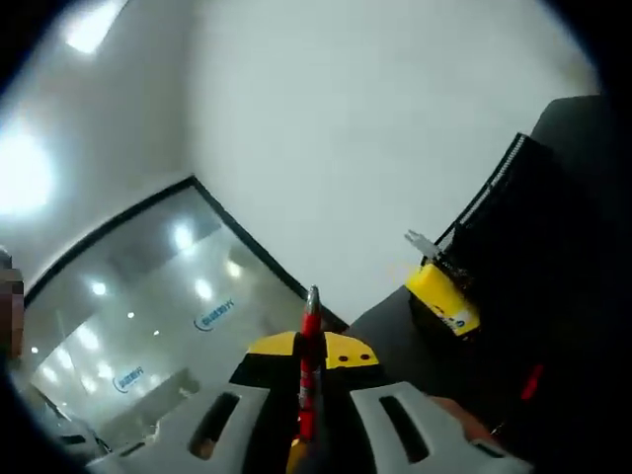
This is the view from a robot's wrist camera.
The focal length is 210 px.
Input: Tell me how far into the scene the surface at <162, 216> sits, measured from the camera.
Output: Roughly 45.3in.
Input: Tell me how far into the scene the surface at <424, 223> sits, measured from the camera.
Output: Roughly 20.8in.
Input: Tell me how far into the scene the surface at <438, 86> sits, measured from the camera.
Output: Roughly 12.3in.
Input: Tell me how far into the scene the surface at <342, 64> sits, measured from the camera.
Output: Roughly 16.4in.
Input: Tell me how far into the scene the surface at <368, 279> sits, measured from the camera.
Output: Roughly 30.7in.
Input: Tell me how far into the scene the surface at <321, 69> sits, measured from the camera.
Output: Roughly 18.1in.
